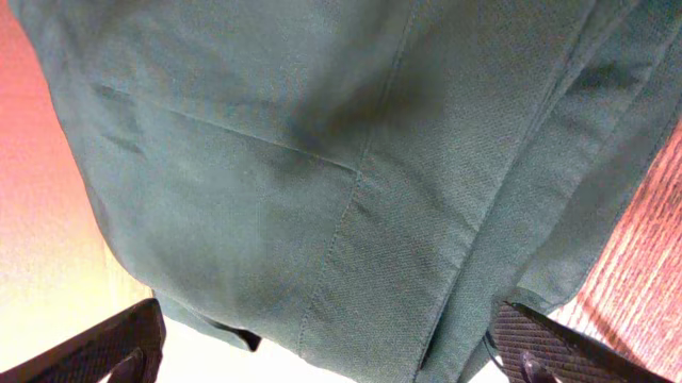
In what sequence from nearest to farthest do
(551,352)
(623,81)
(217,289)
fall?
(551,352), (623,81), (217,289)

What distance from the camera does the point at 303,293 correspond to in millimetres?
129

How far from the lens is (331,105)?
111 millimetres

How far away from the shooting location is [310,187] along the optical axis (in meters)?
0.12

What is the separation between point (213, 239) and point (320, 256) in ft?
0.17

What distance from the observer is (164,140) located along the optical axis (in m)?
0.14

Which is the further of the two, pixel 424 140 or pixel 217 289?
pixel 217 289

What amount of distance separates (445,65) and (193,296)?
14.5cm

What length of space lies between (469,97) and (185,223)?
0.12 metres

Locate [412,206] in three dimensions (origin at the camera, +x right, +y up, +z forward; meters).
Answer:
(0.023, -0.005, 0.105)

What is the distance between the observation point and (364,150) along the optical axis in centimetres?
10.8

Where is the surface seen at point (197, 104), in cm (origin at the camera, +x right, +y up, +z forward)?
(-5.2, 3.2, 12.9)

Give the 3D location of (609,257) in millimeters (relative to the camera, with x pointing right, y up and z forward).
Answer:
(87, -22, 109)

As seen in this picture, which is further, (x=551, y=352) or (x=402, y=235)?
(x=402, y=235)

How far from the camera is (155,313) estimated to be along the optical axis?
89 millimetres

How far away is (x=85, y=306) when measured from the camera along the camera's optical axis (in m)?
0.41

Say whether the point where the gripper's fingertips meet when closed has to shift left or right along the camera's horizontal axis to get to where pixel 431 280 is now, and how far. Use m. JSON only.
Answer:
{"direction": "right", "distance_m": 0.029}

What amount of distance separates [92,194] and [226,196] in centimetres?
9.9

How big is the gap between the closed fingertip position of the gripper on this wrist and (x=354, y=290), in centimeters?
2.5

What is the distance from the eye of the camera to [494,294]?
10.5 cm

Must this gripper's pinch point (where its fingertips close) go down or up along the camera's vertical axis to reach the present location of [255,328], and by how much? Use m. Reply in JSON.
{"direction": "down", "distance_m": 0.024}

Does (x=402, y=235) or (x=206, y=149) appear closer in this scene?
(x=402, y=235)

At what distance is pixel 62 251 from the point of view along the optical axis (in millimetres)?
372

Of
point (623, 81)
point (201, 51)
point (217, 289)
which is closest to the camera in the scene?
point (623, 81)

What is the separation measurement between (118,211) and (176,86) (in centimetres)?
7.9

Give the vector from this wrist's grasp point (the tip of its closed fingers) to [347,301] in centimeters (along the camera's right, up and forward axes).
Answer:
(0.4, -0.4, 2.6)

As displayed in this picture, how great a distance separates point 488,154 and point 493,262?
0.111 ft
